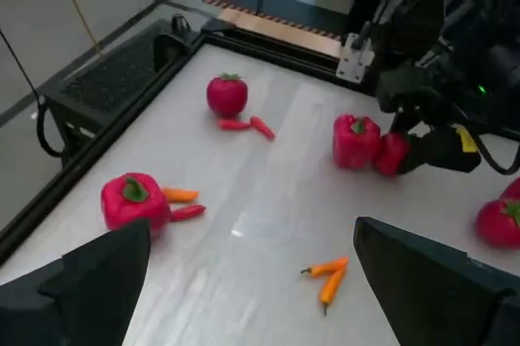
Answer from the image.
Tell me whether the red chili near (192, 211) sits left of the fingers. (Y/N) Y.
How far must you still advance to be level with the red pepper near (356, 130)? Around 0.360 m.
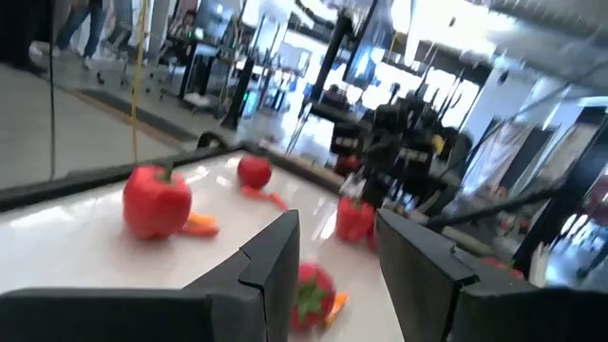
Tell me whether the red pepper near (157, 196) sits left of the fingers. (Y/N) Y.
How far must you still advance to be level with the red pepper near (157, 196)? Around 0.210 m.
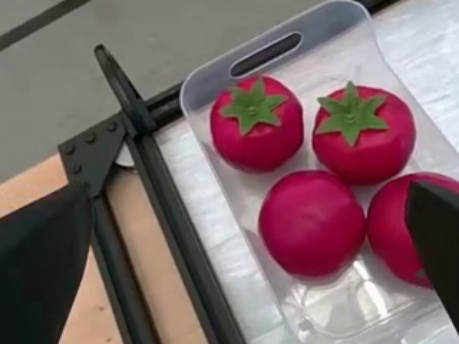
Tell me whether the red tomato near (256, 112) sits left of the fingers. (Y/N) N.
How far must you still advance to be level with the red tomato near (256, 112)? Around 0.196 m.
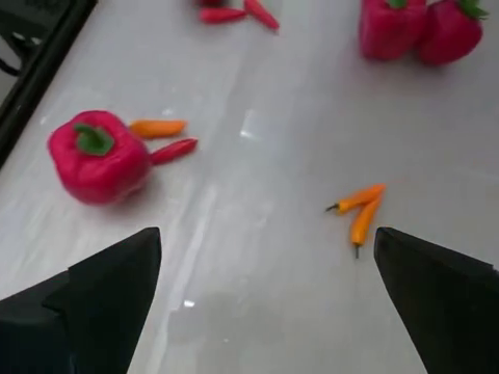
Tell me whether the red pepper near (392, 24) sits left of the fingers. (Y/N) N.
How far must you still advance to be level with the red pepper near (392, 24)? Around 0.281 m.
